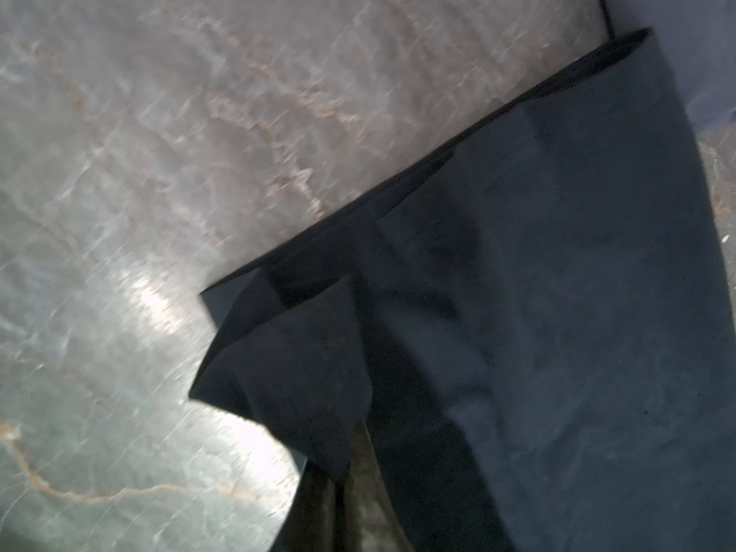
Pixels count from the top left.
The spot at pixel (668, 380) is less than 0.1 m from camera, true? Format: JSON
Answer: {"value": false}
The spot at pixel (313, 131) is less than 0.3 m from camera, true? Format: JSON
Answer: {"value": true}
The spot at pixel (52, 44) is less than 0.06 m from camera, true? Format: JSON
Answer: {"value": false}
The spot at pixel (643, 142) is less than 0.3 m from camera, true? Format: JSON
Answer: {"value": true}
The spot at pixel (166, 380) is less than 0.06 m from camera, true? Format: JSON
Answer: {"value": false}
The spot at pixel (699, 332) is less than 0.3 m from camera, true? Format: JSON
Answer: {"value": true}
